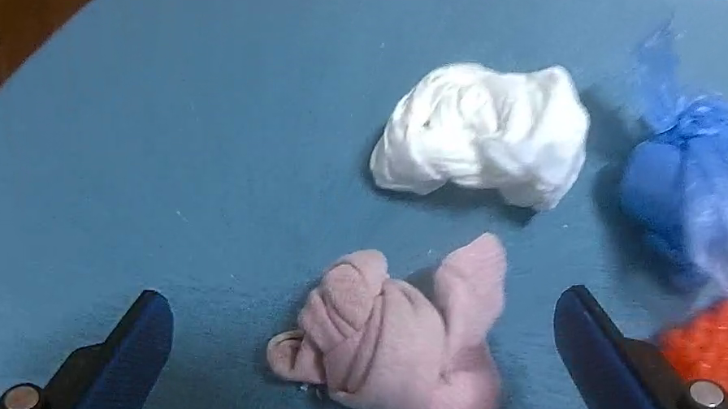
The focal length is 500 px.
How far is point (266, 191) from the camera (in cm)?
19.1
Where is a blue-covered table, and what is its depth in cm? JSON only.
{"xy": [201, 102], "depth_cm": 23.3}
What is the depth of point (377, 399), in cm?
11.0
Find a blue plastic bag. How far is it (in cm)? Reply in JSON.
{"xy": [694, 183], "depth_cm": 13.9}
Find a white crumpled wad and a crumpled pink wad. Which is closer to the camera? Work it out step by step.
White crumpled wad: pixel (483, 137), depth ≈ 16.3 cm
Crumpled pink wad: pixel (405, 344), depth ≈ 10.9 cm
Depths: 10.9 < 16.3
Closer to the camera: crumpled pink wad
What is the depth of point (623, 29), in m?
0.282
